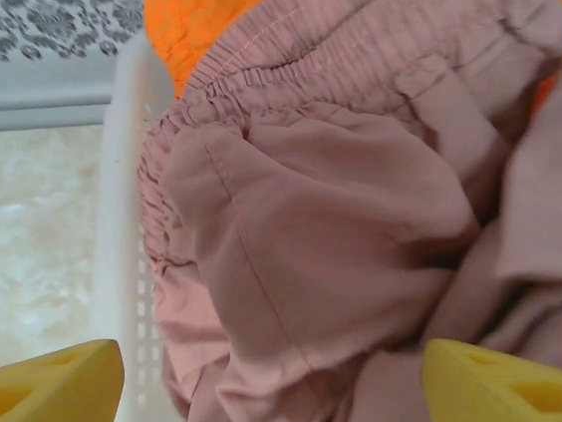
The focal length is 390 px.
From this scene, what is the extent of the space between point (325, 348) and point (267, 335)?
0.020m

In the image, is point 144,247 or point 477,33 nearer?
point 477,33

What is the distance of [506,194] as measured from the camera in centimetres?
14.2

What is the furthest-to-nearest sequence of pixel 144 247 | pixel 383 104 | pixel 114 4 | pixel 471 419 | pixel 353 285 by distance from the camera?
1. pixel 114 4
2. pixel 144 247
3. pixel 383 104
4. pixel 353 285
5. pixel 471 419

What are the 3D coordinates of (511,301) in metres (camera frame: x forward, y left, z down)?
(0.137, -0.080, 0.031)

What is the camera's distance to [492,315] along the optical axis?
137 mm

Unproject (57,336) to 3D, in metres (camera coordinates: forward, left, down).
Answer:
(0.263, 0.154, 0.086)

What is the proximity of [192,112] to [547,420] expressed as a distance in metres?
0.131

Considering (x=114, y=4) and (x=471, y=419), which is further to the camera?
(x=114, y=4)

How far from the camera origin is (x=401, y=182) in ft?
0.459

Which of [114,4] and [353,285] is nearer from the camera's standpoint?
[353,285]

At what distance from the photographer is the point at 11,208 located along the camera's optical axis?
0.294 meters

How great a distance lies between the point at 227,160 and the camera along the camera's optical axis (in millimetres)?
126

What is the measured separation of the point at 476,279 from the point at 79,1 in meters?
0.292

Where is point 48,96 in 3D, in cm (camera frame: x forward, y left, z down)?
(32.9, 20.0, -9.9)

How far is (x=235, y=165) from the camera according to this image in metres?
0.126

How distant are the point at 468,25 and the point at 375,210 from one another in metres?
0.080

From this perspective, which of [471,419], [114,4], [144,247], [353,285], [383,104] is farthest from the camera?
[114,4]

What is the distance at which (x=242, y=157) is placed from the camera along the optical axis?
0.126 m

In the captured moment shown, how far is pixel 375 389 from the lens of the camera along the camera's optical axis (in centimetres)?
12.7

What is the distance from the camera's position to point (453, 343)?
87mm

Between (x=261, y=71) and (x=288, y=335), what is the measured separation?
0.331ft

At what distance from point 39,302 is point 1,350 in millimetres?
37
